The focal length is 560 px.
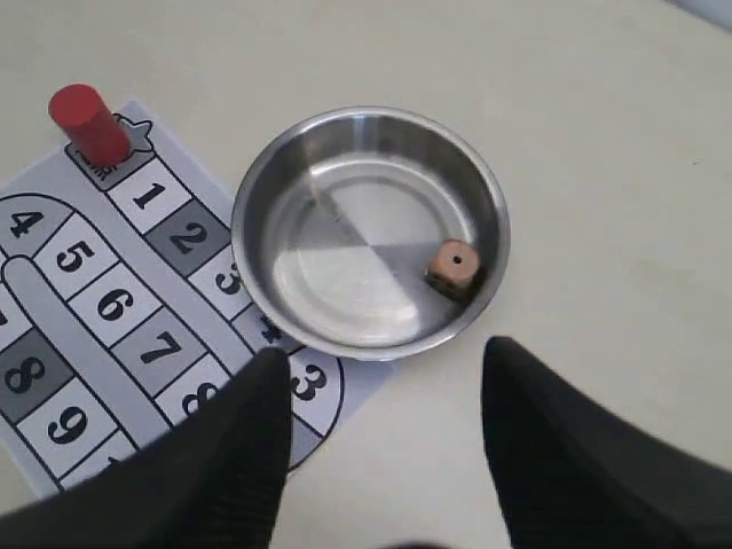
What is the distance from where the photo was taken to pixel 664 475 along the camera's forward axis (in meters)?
0.067

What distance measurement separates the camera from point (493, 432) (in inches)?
4.43

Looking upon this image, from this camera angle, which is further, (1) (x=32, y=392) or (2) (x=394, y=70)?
(2) (x=394, y=70)

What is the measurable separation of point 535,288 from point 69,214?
33.9 cm

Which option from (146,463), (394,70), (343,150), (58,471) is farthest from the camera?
(394,70)

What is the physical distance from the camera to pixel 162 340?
1.248 feet

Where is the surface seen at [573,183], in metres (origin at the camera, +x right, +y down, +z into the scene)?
(0.158, -0.069, 0.432)

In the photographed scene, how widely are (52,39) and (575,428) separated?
526mm

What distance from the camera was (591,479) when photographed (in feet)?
0.219

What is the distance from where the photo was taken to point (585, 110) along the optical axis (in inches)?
17.99

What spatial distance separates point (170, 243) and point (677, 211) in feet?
1.231

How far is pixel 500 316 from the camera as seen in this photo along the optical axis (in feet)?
1.287

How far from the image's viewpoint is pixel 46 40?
0.463 metres

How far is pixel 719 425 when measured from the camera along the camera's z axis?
371 millimetres

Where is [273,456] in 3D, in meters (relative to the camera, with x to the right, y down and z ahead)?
(-0.017, 0.033, 0.103)

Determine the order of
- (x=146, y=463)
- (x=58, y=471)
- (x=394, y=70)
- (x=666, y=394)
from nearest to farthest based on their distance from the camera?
(x=146, y=463), (x=58, y=471), (x=666, y=394), (x=394, y=70)

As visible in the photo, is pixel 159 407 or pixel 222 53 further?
pixel 222 53

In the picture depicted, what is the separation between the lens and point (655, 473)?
67 millimetres

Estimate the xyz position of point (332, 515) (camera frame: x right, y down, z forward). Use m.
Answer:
(-0.020, 0.144, 0.347)

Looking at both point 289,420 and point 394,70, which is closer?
point 289,420

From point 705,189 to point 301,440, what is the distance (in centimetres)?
35.1

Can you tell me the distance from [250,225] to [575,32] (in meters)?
0.332

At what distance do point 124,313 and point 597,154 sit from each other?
0.370m
